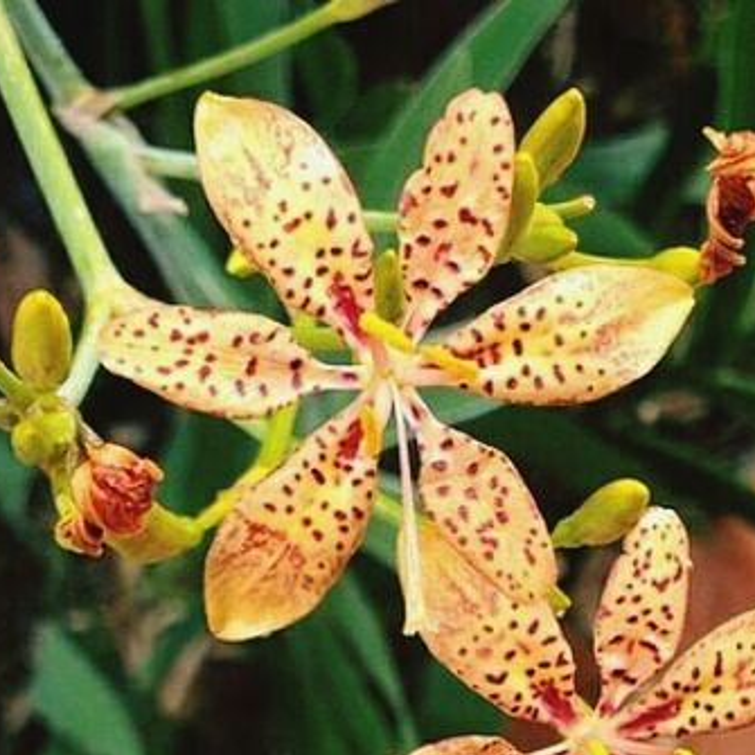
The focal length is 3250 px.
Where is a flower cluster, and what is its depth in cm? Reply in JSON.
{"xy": [465, 496], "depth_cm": 32.1}
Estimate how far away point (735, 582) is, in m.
0.556
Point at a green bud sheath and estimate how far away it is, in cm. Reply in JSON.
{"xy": [41, 341], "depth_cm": 31.8}
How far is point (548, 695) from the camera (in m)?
0.335
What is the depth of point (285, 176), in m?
0.315
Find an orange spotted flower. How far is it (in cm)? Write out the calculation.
Position in the image: (386, 357)
Endpoints: (296, 618), (463, 95)
Size in pixels = √((463 − 296)² + (618 − 95)²) = 549 px
Actual size ≈ 5.4 cm
Depth = focal length × actual size ÷ size in pixels = 3250 × 5.4 ÷ 549 = 32.0 cm
